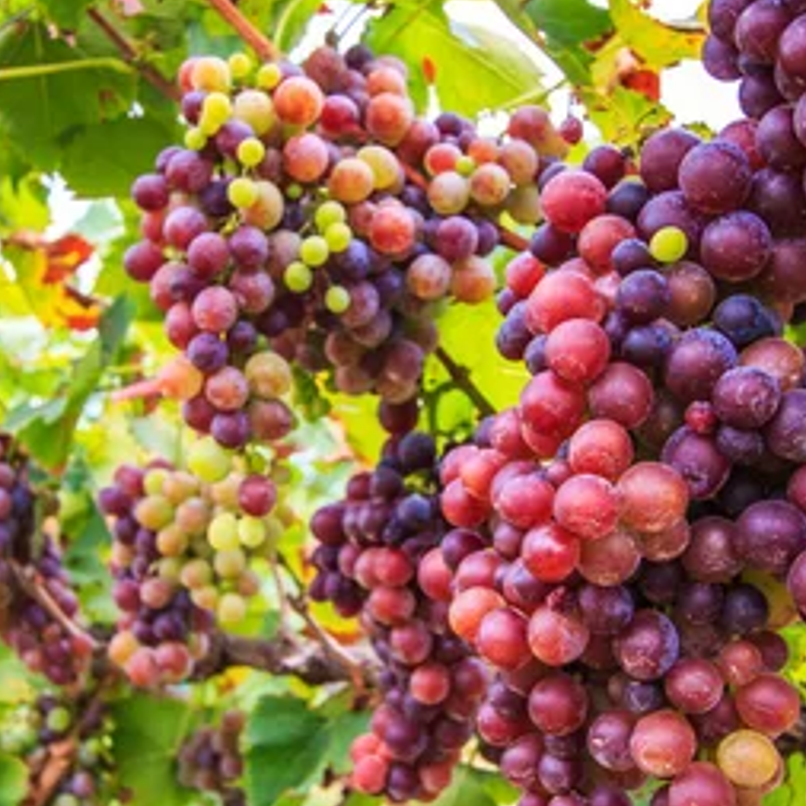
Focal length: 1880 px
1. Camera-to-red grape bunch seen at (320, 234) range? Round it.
About 68 cm
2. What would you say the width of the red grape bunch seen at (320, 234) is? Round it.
About 14 cm
